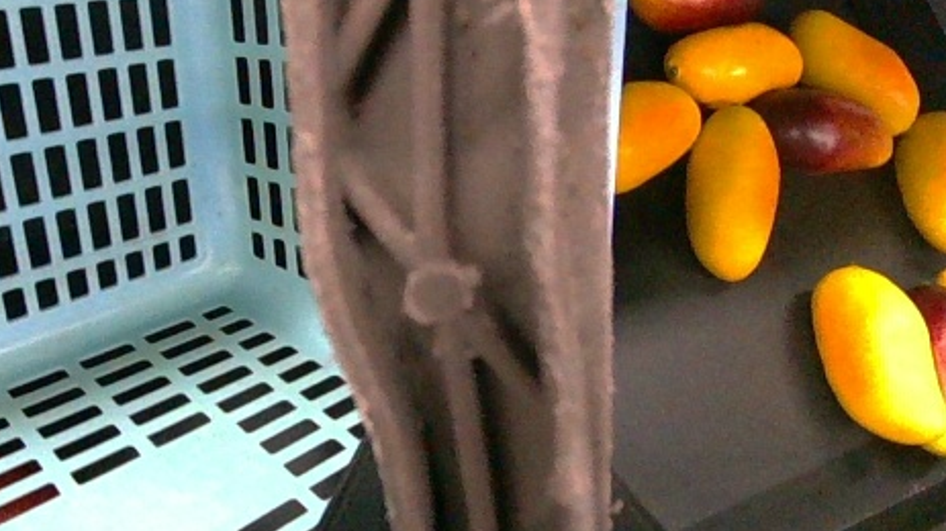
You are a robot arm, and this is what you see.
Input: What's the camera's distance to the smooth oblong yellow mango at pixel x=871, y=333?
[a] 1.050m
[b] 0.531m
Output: b
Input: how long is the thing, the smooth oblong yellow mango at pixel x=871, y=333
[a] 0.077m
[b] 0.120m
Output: b
